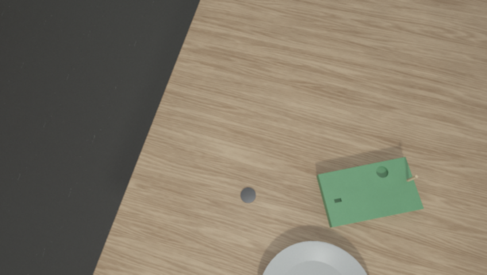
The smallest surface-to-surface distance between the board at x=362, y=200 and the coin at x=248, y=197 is 105 mm.
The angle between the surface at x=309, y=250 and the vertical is 58°.
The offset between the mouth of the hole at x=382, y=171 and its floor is 7 mm.
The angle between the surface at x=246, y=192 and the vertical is 90°.
